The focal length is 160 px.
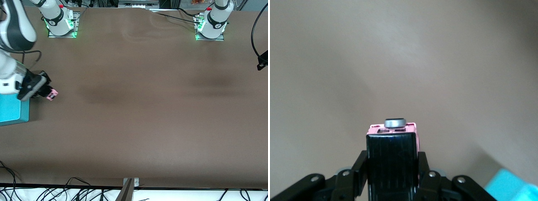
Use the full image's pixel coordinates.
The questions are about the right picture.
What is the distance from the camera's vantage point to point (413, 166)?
134mm

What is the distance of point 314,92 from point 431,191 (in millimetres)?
423

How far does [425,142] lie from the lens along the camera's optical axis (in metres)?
0.387

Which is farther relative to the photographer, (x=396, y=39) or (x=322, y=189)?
(x=396, y=39)

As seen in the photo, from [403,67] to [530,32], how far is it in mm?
300

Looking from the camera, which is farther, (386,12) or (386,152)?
(386,12)

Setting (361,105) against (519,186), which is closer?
(519,186)

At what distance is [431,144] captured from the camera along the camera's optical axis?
386 millimetres

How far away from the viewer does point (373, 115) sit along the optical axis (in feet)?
1.323

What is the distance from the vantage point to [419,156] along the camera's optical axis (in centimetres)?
14.3

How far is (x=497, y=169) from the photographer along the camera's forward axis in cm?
36.8

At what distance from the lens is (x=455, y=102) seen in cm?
38.1

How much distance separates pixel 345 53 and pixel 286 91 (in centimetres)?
19.4

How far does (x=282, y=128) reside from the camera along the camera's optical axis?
0.431m

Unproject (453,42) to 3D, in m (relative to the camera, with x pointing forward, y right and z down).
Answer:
(0.384, 0.117, -0.141)

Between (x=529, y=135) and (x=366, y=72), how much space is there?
1.342 ft

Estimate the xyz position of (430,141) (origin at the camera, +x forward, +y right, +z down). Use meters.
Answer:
(0.386, 0.061, 0.097)
